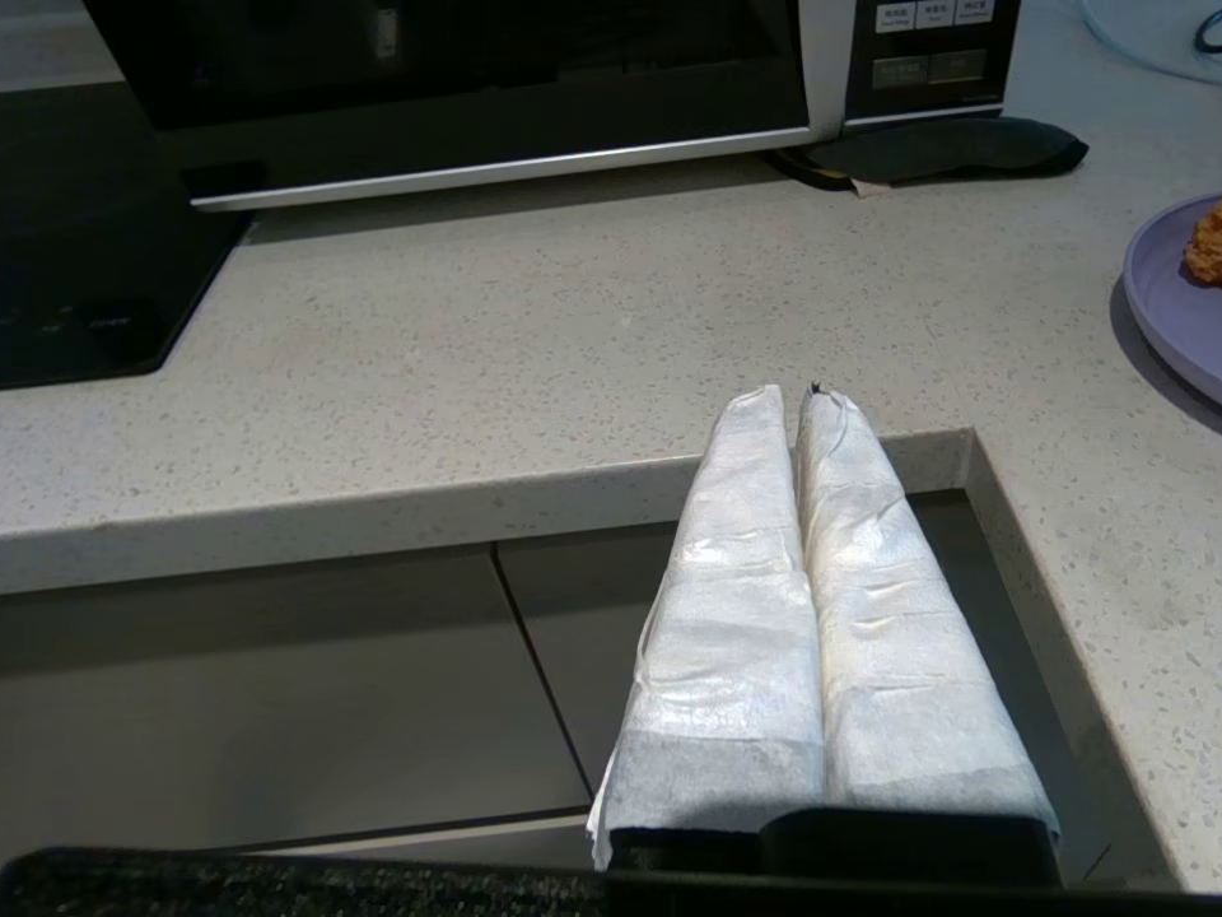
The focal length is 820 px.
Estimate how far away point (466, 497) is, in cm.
34.7
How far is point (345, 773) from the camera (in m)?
0.501
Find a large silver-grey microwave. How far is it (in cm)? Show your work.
Pixel: (322, 99)
Endpoints: (143, 104), (999, 104)
Size in the image = 999 - 143 = 856 px
Actual size: about 48.1 cm
Distance from the camera = focal length * actual size / size in the image = 820 * 48.1 / 856 = 46.1 cm
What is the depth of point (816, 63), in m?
0.445
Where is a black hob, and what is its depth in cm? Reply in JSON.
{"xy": [56, 250], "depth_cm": 50.3}
